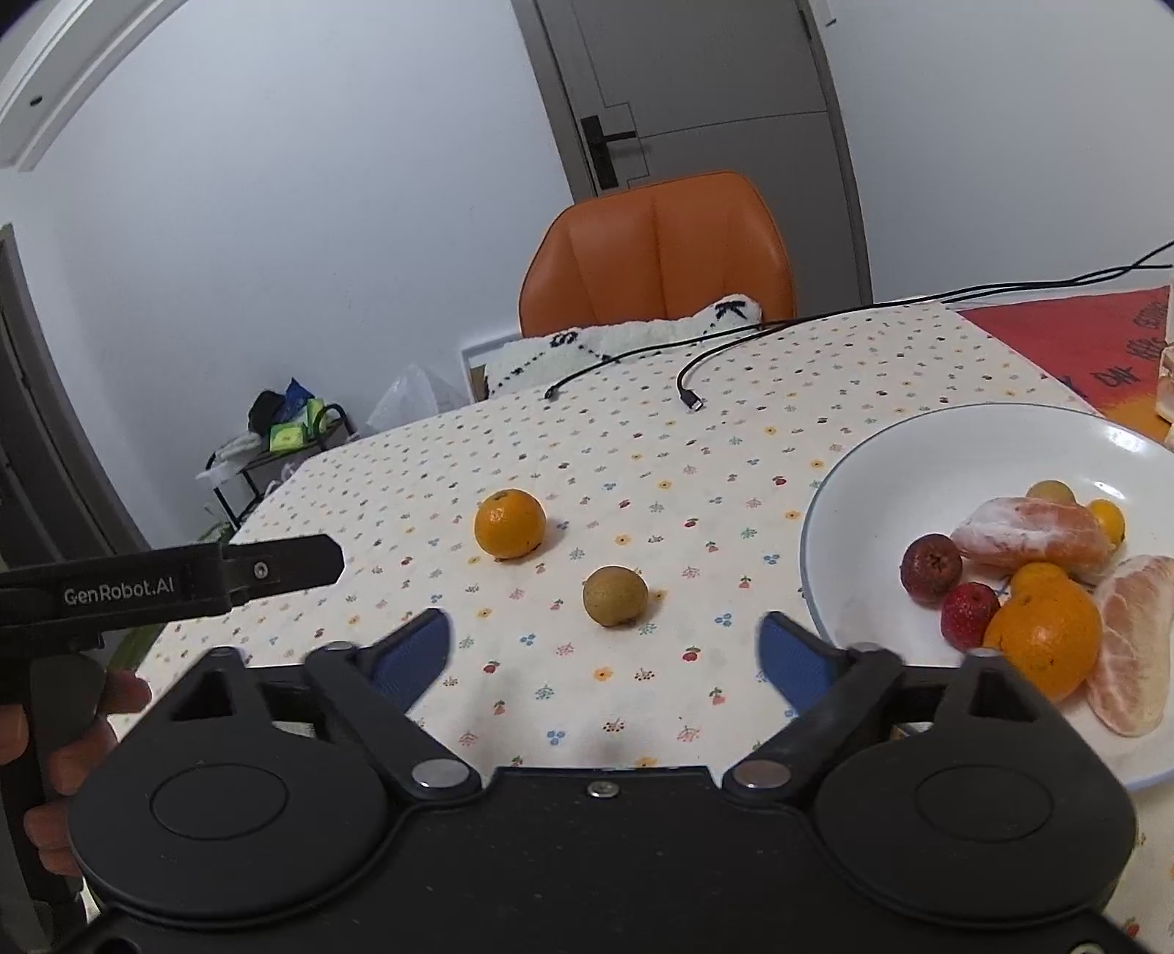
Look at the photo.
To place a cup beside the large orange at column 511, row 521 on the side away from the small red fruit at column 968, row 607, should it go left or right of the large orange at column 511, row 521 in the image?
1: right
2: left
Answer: 2: left
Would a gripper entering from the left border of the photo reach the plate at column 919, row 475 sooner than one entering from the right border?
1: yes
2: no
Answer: 2: no
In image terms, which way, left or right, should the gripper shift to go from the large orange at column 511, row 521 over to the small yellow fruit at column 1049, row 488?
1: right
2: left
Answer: 1: right
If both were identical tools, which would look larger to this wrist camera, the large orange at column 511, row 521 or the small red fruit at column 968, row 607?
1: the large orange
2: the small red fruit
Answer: 2: the small red fruit
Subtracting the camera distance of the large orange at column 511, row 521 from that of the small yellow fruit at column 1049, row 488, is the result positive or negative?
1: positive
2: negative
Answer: 2: negative
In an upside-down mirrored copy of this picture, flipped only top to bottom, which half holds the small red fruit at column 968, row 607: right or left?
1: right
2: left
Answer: 1: right
